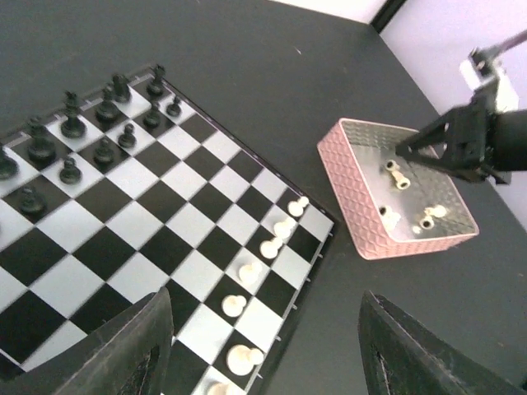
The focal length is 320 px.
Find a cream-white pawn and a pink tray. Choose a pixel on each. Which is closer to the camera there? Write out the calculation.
Cream-white pawn: pixel (242, 358), depth ≈ 23.1 cm
Pink tray: pixel (359, 183), depth ≈ 36.2 cm
Depths: 23.1 < 36.2
Answer: cream-white pawn
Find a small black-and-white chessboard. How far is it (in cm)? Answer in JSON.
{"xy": [185, 205], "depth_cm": 28.5}
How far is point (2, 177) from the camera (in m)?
0.229
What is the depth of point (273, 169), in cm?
35.6
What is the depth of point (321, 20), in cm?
65.3
